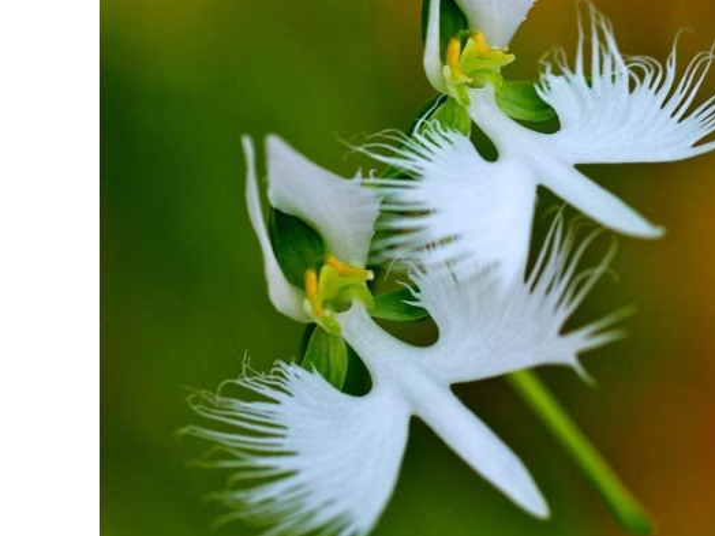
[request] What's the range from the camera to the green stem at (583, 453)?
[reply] 10.5 cm.
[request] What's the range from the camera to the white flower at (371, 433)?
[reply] 10.1 cm.
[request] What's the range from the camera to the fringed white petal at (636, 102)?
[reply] 11.3 cm.
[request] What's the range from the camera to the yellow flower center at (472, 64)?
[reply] 10.7 cm.
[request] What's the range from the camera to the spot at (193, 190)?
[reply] 14.1 cm.
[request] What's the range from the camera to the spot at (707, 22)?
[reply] 13.8 cm.
